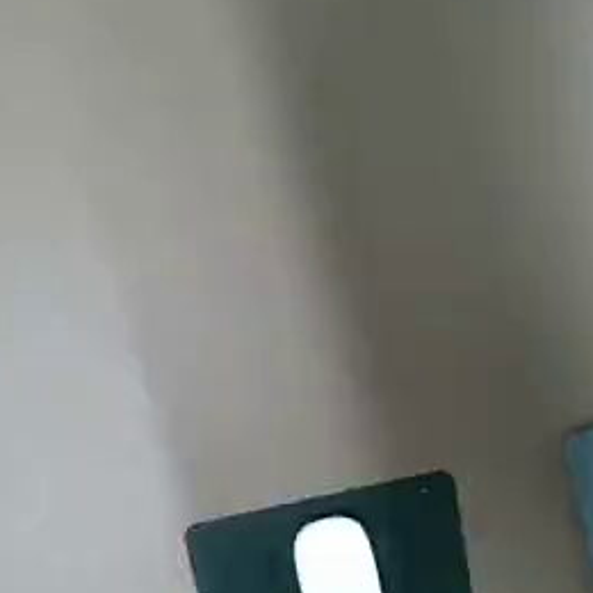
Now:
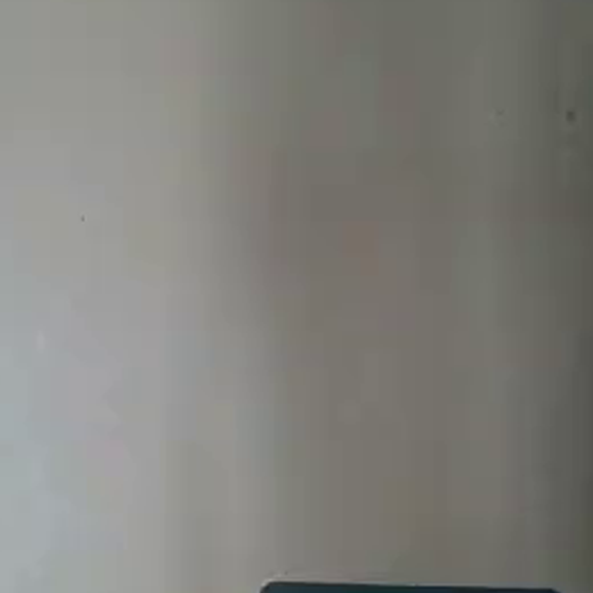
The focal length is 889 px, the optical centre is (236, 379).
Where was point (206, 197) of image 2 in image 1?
[35, 222]
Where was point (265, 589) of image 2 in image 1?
[188, 532]
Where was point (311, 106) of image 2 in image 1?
[97, 121]
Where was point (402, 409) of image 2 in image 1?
[256, 352]
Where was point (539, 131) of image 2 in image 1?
[300, 83]
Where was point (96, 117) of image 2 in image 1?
out of view
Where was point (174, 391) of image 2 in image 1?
[59, 389]
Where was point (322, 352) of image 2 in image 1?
[173, 323]
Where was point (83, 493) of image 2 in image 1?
[12, 493]
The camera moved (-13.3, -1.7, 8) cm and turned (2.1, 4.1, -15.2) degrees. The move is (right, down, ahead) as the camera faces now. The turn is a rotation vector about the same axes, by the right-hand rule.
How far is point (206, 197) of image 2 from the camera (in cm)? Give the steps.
Same point in image 1: (35, 222)
Lens distortion: small
Without the rotation = (35, 222) rotated by (-2.1, -4.1, 15.2) degrees = (14, 197)
Disparity in x = 14 − 206 = -192 px
Pixels from centre = 14 − 236 = -222 px
Depth = (focal length × move right − pixels from centre × move ahead) / disparity = (889 × (-13.3) − (-222) × 8) / (-192) = (-11823.7 − (-1776)) / (-192) = -10047.7 / (-192) = 52.3 cm
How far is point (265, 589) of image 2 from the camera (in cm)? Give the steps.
Same point in image 1: (188, 532)
Lens distortion: small
Without the rotation = (188, 532) rotated by (-2.1, -4.1, 15.2) degrees = (81, 540)
Disparity in x = 81 − 265 = -184 px
Pixels from centre = 81 − 236 = -155 px
Depth = (focal length × move right − pixels from centre × move ahead) / disparity = (889 × (-13.3) − (-155) × 8) / (-184) = (-11823.7 − (-1240)) / (-184) = -10583.7 / (-184) = 57.5 cm
